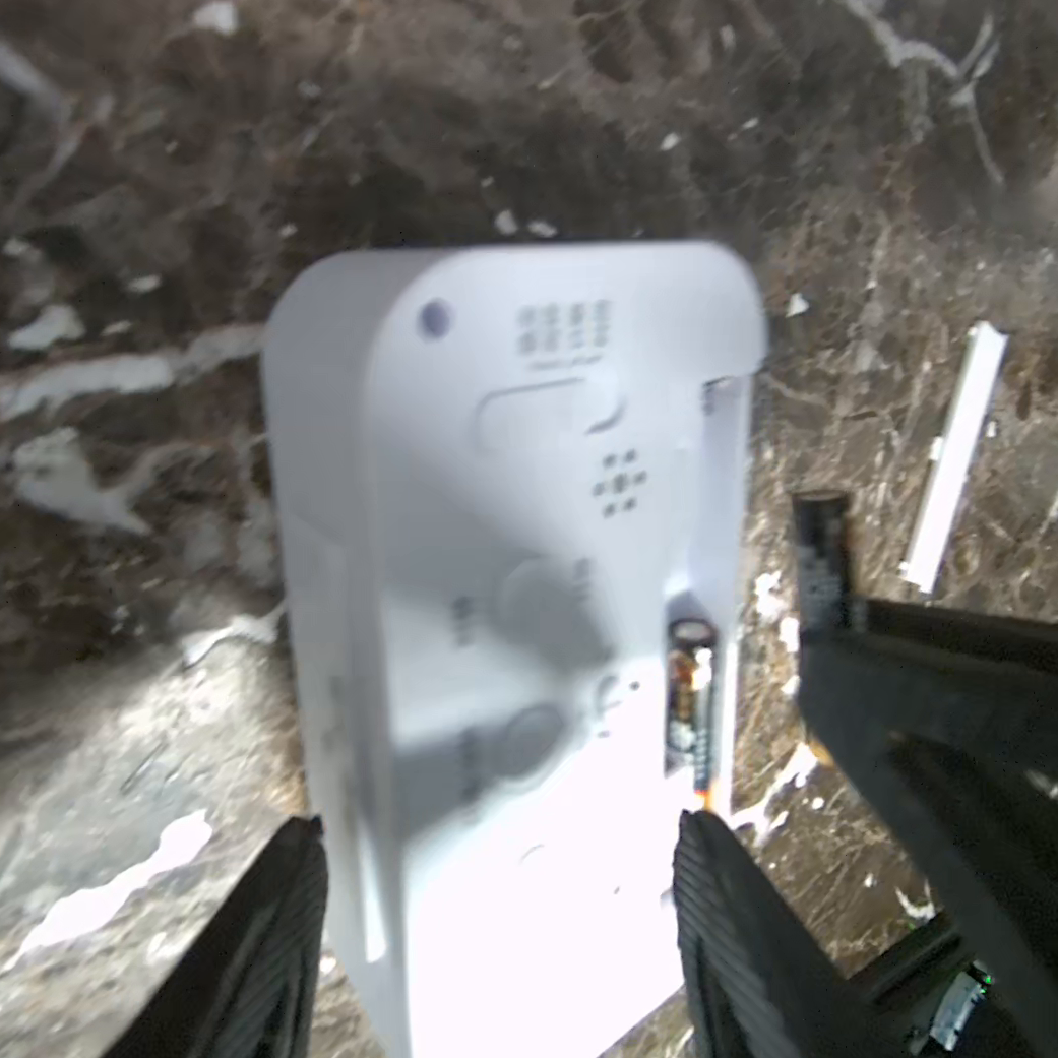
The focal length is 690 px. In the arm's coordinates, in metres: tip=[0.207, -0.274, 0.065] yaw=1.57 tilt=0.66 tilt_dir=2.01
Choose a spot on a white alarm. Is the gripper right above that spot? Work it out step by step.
White alarm: at (515, 518)
Where the gripper would land: (465, 816)
Error right in the image ≈ 0.009 m
Error up in the image ≈ 0.042 m
Image right, in the arm's axes = (cos(yaw), sin(yaw)) = (cos(1.57), sin(1.57)) = (0.001, 1.000)
Image up, in the arm's axes = (-sin(yaw), cos(yaw)) = (-1.000, 0.001)
Move = error right × image right + error up × image up = 0.009 × (0.001, 1.000) + 0.042 × (-1.000, 0.001) = (-0.042, 0.009) m
Goal = tip + move = (0.207, -0.274) + (-0.042, 0.009) = (0.165, -0.265) m
Distance to move = √((-0.042)² + 0.009²) = 0.043 m
Lined up (within 0.02 m)? 0.043 ≥ 0.02, so no
